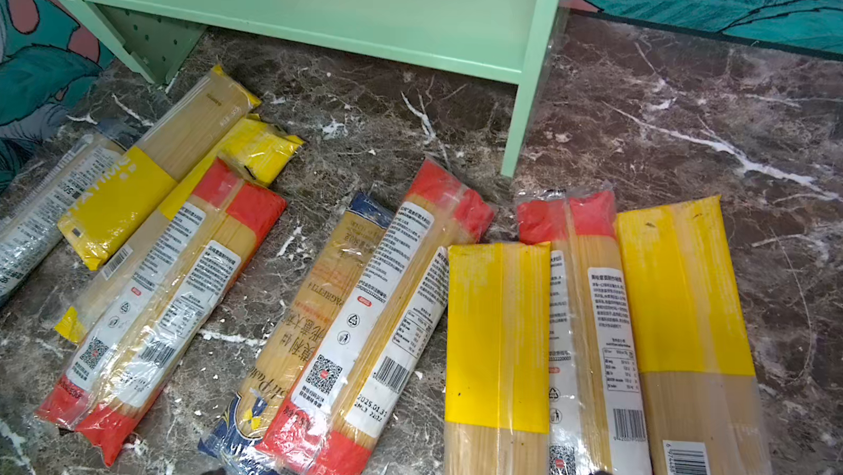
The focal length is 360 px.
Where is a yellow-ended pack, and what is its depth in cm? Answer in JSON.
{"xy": [116, 204], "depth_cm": 40.5}
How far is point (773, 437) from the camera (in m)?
0.27
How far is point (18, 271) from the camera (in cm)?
41.2
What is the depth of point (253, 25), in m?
0.32
